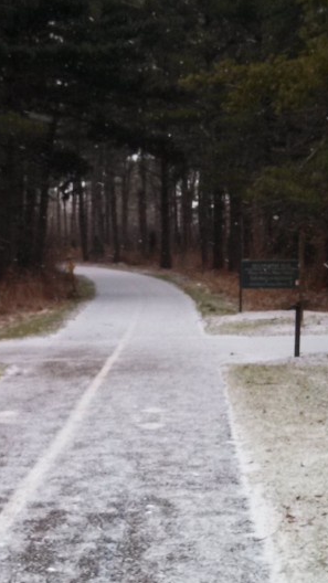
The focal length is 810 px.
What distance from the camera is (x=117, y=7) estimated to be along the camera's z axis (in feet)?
101

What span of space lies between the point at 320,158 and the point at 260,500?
18.3 m

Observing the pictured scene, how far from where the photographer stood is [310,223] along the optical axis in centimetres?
2927

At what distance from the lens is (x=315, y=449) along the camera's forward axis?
24.6 ft

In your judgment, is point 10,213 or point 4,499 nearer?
point 4,499

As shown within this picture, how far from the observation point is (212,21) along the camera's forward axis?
39.3 m

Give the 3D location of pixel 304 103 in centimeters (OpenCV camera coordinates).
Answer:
(405, -540, 2497)

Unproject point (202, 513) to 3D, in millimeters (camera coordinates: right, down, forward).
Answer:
(279, 1573, 5607)

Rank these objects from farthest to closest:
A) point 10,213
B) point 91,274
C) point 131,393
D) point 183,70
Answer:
point 91,274
point 183,70
point 10,213
point 131,393

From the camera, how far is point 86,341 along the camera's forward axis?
710 inches

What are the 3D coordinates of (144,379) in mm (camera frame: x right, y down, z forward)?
(-297, 1320, 12107)

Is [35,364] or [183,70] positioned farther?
[183,70]

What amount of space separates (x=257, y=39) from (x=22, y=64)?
10.4 metres

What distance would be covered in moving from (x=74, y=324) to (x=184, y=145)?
80.7ft

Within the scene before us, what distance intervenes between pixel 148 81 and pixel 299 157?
20.7 ft

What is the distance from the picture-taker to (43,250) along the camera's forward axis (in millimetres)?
40393

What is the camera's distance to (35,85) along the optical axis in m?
31.2

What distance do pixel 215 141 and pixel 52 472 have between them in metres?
29.1

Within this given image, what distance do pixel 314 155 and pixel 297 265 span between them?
25.0 ft

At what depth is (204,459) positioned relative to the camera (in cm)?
720

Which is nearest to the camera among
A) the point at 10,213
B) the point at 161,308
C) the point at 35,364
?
the point at 35,364

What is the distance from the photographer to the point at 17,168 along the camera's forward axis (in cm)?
3379

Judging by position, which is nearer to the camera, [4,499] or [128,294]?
[4,499]
